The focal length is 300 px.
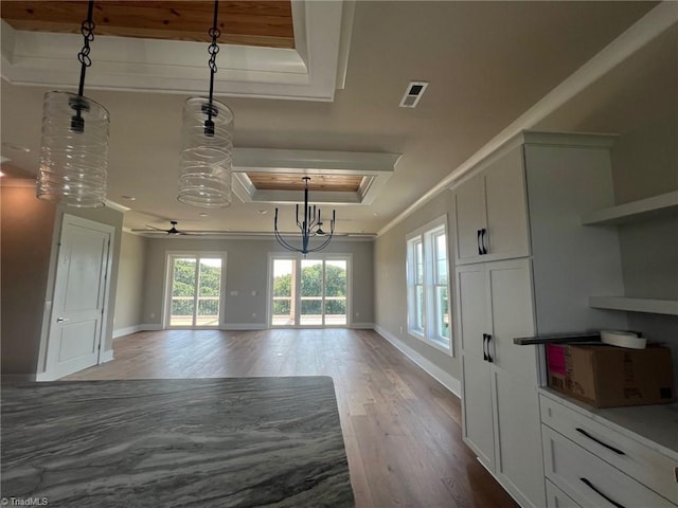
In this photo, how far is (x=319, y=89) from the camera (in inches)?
76.7

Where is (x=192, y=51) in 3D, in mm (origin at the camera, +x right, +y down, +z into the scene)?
(-889, -1229, 1801)

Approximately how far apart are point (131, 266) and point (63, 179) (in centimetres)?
765

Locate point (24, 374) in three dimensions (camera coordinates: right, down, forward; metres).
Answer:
(-4.00, 1.53, 3.78)

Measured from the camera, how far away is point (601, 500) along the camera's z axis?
1.33 metres

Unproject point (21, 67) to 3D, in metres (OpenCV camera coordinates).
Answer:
(-1.92, -1.13, 1.80)

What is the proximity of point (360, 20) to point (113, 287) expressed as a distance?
230 inches

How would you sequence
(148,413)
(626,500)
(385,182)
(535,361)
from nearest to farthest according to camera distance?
(148,413) < (626,500) < (535,361) < (385,182)

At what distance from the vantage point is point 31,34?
5.74ft

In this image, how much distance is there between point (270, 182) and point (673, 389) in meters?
4.04

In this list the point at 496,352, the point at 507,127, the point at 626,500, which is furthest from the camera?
the point at 507,127

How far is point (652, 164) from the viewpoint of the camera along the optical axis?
1.65 metres

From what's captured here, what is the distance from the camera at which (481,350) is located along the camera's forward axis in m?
2.23

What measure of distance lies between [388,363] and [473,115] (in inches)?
154

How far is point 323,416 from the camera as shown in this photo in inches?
39.6

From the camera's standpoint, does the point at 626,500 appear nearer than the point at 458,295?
Yes

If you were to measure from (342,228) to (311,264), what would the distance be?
1869mm

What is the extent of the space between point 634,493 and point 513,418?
679 millimetres

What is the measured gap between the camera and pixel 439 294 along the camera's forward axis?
453 centimetres

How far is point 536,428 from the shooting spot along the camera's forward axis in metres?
1.70

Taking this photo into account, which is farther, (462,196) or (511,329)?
(462,196)

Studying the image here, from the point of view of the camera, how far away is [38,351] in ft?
12.6

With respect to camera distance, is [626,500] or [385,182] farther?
[385,182]
